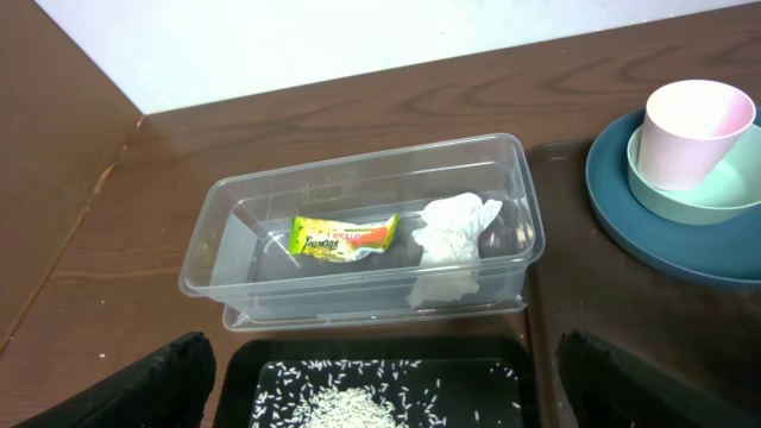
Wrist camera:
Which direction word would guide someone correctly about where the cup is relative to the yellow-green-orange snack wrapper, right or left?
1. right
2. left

1

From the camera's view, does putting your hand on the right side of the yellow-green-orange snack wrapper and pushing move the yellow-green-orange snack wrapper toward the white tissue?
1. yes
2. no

2

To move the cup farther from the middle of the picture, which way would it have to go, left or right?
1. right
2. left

1

